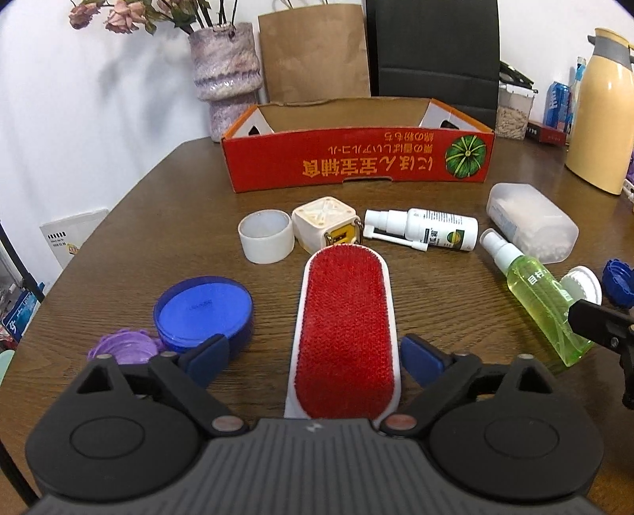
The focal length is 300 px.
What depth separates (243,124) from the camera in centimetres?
36.9

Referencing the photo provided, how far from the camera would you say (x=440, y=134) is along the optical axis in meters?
0.29

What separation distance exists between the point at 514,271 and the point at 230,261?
226 mm

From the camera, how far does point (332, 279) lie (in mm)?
176

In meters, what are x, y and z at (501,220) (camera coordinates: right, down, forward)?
(0.174, -0.041, 0.235)

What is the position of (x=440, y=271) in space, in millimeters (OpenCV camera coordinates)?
(96, 6, 215)

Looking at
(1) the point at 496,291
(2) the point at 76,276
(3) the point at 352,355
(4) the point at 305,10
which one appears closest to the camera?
(3) the point at 352,355

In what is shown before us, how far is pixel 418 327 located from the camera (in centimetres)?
18.0

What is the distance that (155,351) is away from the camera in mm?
153

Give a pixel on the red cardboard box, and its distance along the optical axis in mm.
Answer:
(357, 163), 317 mm

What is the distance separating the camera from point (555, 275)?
19.8 cm

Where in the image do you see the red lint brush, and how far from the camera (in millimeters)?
(346,329), 148 millimeters

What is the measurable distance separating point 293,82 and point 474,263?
0.48 metres

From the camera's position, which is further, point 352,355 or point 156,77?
point 156,77

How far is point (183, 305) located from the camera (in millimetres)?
179

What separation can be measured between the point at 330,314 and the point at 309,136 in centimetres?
21.4

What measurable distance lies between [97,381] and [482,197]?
37.2 centimetres

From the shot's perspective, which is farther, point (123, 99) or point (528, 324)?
point (123, 99)

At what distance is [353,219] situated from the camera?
226 millimetres
